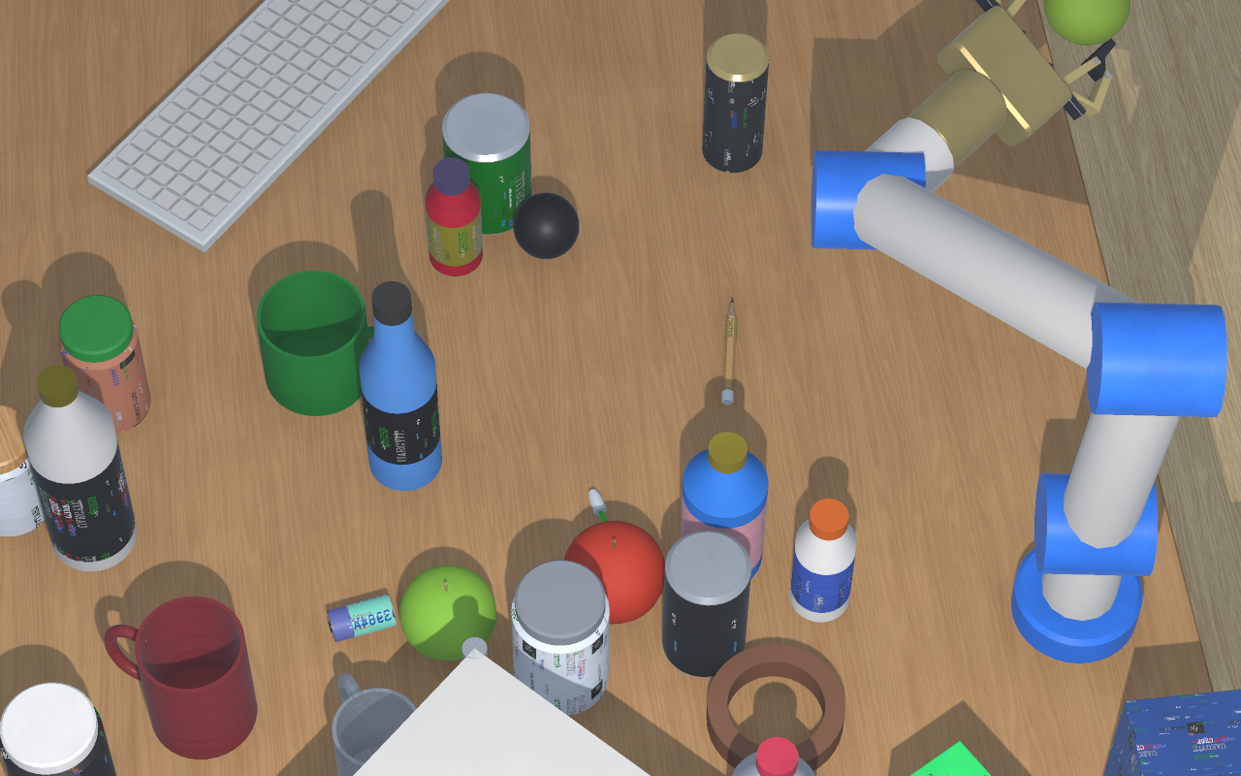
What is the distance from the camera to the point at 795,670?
8.265ft

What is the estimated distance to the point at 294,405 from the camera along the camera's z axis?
2.661 meters

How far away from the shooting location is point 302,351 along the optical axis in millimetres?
2699

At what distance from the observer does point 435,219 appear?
8.821ft

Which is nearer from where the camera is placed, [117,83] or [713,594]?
[713,594]

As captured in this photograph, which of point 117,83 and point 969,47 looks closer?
point 969,47

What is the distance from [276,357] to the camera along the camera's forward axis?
2612mm

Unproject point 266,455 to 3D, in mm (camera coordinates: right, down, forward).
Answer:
(-291, 55, 2646)

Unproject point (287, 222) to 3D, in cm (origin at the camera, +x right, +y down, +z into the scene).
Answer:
(-28.8, -14.3, 277.9)

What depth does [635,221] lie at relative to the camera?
9.128 feet

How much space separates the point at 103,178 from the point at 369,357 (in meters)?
0.409

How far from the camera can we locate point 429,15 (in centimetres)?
289.6

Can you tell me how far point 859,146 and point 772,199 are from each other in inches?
3.84

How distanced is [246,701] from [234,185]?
20.55 inches

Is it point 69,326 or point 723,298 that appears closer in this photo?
point 69,326

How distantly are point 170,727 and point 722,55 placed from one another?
0.736m

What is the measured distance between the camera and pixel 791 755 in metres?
2.304
